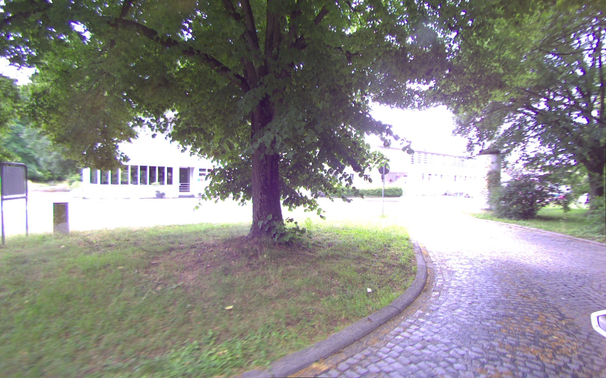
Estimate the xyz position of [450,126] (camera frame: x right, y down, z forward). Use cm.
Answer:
(827, -356, 1766)

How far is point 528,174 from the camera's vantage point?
49.8 feet

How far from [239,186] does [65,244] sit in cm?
382

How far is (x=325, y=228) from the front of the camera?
982cm

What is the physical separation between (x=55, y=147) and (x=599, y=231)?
15394 millimetres

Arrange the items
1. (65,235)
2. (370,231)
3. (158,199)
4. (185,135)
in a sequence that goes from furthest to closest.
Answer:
(158,199)
(370,231)
(65,235)
(185,135)

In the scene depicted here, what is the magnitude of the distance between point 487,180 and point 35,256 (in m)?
20.3

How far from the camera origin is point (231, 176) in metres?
7.69

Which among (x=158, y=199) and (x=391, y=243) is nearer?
(x=391, y=243)

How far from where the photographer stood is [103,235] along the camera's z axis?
7.70 meters

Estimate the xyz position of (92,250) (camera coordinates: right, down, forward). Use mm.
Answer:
(-4288, 1149, 6246)

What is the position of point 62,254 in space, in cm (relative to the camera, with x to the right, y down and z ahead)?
(-458, 114, 585)

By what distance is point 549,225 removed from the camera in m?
12.5

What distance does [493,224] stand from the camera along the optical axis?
13.0 metres

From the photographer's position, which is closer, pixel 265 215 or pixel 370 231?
pixel 265 215

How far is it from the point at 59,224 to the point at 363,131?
773 centimetres

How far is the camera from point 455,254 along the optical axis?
294 inches

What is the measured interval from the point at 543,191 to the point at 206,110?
53.7ft

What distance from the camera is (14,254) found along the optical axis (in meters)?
5.88

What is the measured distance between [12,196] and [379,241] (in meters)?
8.57

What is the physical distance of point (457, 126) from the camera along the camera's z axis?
17.6 meters

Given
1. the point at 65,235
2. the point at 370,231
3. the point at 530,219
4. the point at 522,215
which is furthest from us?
the point at 522,215

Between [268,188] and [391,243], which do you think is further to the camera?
[391,243]
